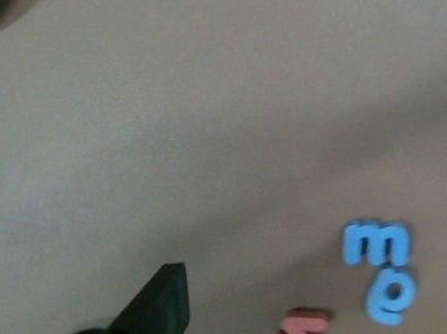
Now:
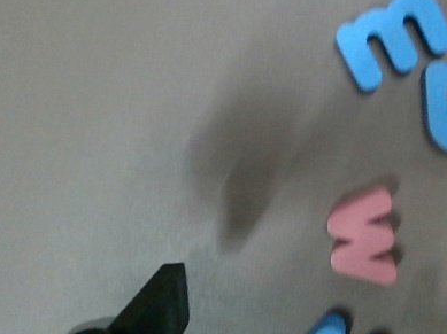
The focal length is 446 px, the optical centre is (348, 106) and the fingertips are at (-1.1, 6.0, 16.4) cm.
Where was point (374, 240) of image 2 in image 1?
out of view
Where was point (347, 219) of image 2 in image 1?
[295, 324]
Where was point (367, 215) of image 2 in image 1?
[307, 327]
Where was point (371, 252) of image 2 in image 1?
out of view
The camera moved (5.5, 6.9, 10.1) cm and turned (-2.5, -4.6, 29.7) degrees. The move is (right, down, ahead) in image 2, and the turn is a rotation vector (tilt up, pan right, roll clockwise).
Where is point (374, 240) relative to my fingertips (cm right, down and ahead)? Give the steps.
Match in image 1: out of view, so can't triangulate
Depth ≈ 16.7 cm
Right of the camera = (x - centre x) × depth / focal length = (374 - 348) × 16.7 / 446 = 1.0 cm
Down from the camera = (y - centre y) × depth / focal length = (240 - 106) × 16.7 / 446 = 5.0 cm
From the fingertips = (right, down, depth) - fingertips = (1.0, 5.0, 16.7) - (-1.1, 6.0, 16.4) = (2.1, -1.0, 0.3) cm
Between the fingers? maybe
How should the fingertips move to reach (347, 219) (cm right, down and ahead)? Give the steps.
Match in image 1: (295, 324)
Lens distortion: small
Without the rotation = (295, 324) rotated by (2.5, 4.6, -29.7) degrees = (438, 291)
Disparity in x = 438 - 347 = 91 px
Pixels from centre = 438 - 348 = 90 px
Depth = (focal length × move right - pixels from centre × move ahead) / disparity = (446 × 5.5 - 90 × 10.1) / 91 = (2453 - 909) / 91 = 1544 / 91 = 17.0 cm
Right of the camera = (x - centre x) × depth / focal length = (347 - 348) × 17.0 / 446 = 0.0 cm
Down from the camera = (y - centre y) × depth / focal length = (219 - 106) × 17.0 / 446 = 4.3 cm
From the fingertips = (right, down, depth) - fingertips = (0.0, 4.3, 17.0) - (-1.1, 6.0, 16.4) = (1.1, -1.7, 0.6) cm
Between the fingers? maybe
